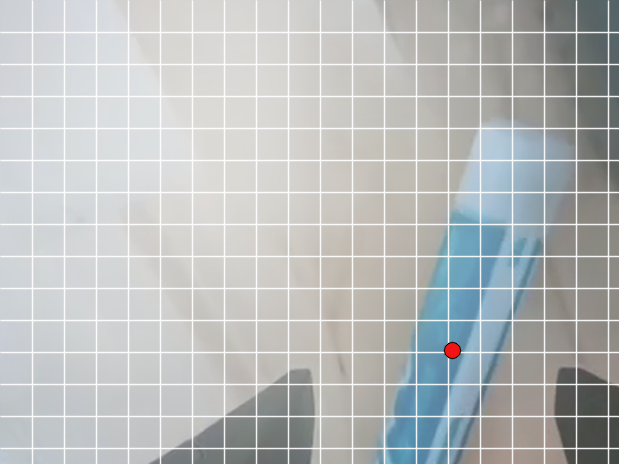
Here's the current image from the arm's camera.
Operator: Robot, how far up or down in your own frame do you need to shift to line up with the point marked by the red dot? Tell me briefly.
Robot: Looks like 0.9cm up.
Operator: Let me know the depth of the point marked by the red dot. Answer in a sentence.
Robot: Its depth is about 10.3cm.
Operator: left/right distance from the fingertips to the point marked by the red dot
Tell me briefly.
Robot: 0.3cm right, approximately.
